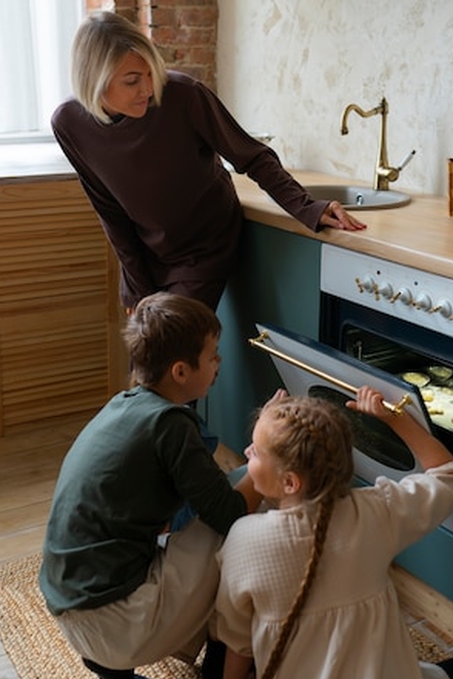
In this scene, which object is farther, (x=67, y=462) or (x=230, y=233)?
(x=230, y=233)

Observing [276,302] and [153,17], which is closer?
[276,302]

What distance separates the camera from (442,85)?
243 centimetres

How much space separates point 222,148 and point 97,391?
127cm

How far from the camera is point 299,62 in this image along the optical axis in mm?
2980

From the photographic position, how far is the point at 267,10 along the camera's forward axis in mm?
3089

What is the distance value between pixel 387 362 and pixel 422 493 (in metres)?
0.57

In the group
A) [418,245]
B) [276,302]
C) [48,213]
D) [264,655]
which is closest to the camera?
[264,655]

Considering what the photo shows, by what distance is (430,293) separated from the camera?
74.2 inches

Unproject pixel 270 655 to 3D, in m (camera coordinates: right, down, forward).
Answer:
(0.07, 0.51, 1.55)

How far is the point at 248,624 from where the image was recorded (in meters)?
1.64

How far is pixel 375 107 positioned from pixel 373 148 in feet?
0.40

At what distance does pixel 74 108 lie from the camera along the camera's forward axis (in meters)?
2.29

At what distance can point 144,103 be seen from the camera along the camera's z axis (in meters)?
2.18

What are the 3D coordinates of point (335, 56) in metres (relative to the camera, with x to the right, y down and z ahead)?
(0.33, -0.86, 2.81)

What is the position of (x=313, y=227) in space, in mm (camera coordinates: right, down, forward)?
(200, -259, 2156)

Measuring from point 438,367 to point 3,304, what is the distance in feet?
5.02

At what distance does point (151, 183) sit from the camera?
2323 mm

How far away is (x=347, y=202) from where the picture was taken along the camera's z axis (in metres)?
2.70

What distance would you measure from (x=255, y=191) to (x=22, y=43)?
1329mm

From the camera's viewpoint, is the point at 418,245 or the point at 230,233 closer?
the point at 418,245

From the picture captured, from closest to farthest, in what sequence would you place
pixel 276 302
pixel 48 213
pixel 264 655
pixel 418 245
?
pixel 264 655 → pixel 418 245 → pixel 276 302 → pixel 48 213

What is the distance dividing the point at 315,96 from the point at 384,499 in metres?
1.69
